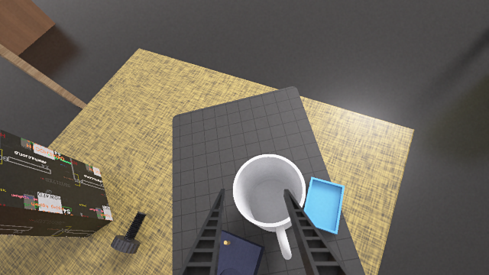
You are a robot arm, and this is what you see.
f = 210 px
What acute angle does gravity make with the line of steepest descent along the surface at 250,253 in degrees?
90 deg
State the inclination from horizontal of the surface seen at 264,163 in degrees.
90 deg
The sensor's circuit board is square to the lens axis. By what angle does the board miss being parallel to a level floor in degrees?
29 deg
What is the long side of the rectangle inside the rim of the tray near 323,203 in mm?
63 mm
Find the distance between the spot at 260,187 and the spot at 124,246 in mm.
215 mm
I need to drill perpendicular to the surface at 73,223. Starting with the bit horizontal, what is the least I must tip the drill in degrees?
0 deg
